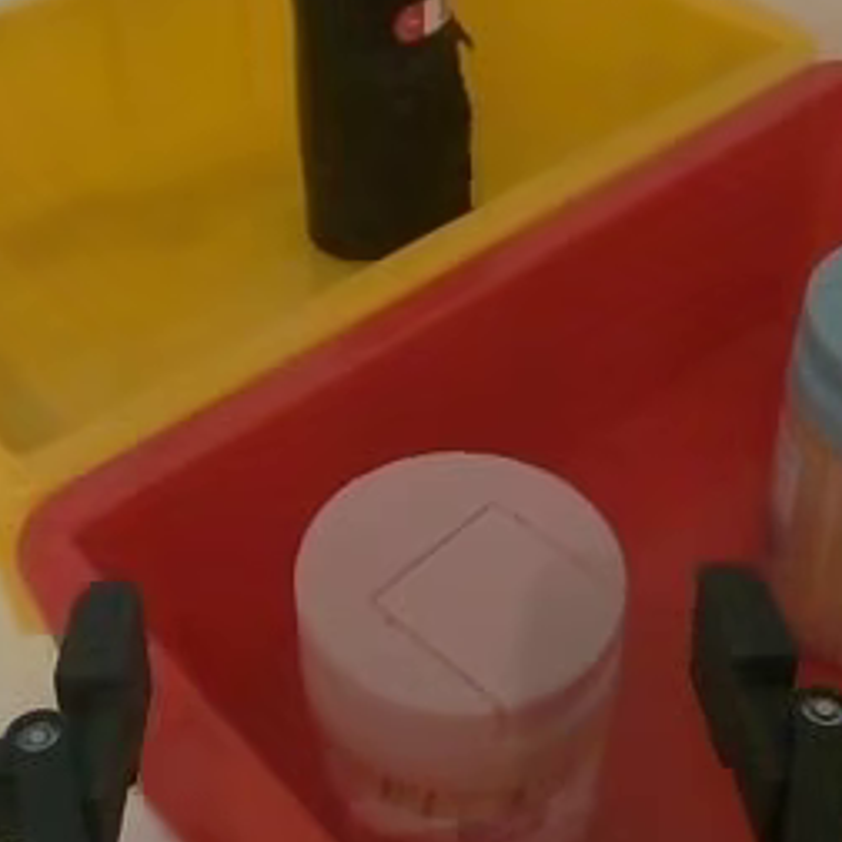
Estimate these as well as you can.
What would you say the width of the pale pink lid at pixel (x=459, y=573) is?

47mm

Range to the pale pink lid at pixel (x=459, y=573)?

199mm

